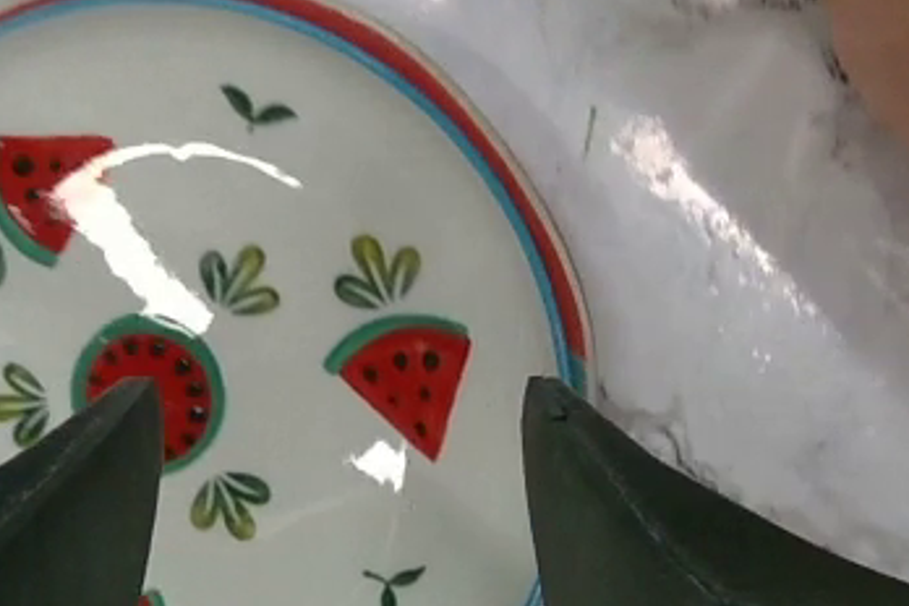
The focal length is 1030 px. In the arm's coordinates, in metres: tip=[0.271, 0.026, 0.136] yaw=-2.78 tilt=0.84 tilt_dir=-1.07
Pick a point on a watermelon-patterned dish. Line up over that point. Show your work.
Watermelon-patterned dish: pixel (197, 184)
Going straight down, the gripper lands at: (418, 330)
Offset right in the picture ≈ -0.055 m
Offset up in the picture ≈ 0.036 m
Picture right, in the arm's axes = (cos(yaw), sin(yaw)) = (cos(-2.78), sin(-2.78)) = (-0.935, -0.354)
Picture up, in the arm's axes = (-sin(yaw), cos(yaw)) = (0.354, -0.935)
Move = offset right × picture right + offset up × picture up = -0.055 × (-0.935, -0.354) + 0.036 × (0.354, -0.935) = (0.064, -0.014) m
Goal = tip + move = (0.271, 0.026) + (0.064, -0.014) = (0.335, 0.012) m
Length of the move = √(0.064² + (-0.014)²) = 0.066 m
Lined up already (within 0.02 m)? 0.066 ≥ 0.02, so no
